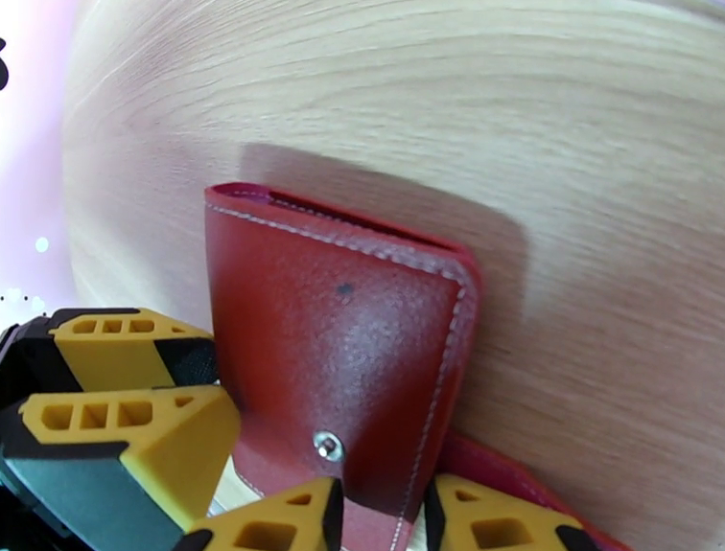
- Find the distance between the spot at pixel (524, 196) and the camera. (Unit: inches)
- About 2.5 inches from the camera.
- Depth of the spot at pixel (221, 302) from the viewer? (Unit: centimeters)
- Close to 10.7 centimeters.
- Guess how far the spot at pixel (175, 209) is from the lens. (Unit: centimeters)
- The camera is 14.9 centimeters from the spot at pixel (175, 209).
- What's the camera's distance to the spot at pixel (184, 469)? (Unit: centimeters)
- Somewhere near 8.5 centimeters.
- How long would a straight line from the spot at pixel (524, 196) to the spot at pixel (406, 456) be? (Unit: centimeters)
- They're about 5.7 centimeters apart.
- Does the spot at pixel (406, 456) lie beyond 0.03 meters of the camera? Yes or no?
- Yes
